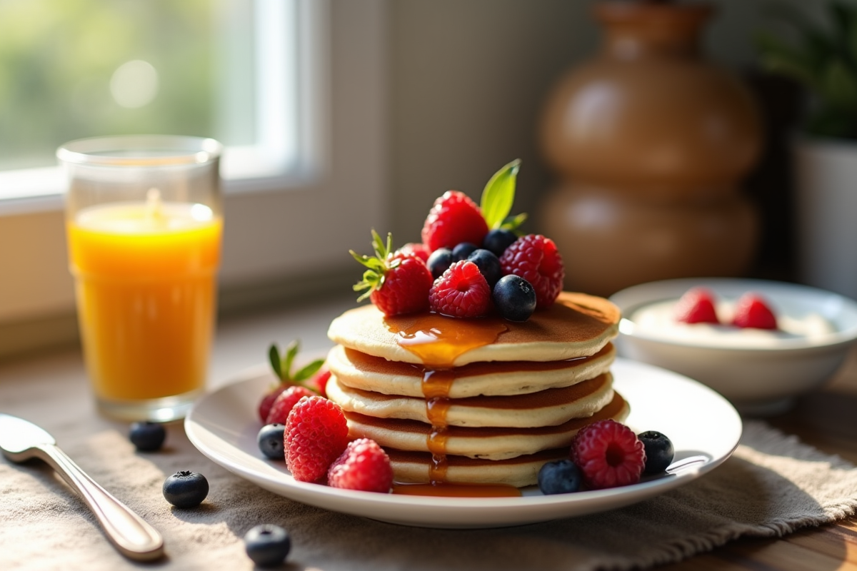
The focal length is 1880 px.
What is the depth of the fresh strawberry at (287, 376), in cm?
76.7
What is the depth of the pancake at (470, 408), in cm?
68.9
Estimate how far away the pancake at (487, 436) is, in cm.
68.7
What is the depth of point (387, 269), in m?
0.71
